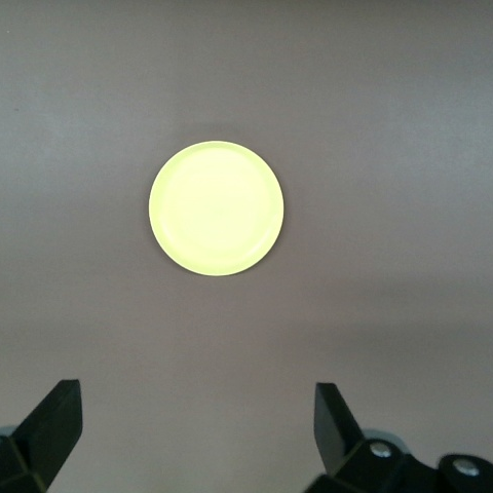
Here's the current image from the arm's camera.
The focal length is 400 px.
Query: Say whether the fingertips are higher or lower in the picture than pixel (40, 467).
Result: Higher
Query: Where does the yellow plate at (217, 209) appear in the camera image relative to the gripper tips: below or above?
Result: Above
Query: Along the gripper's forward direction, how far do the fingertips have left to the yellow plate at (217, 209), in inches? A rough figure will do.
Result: Approx. 16 inches
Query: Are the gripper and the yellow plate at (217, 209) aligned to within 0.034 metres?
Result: Nope
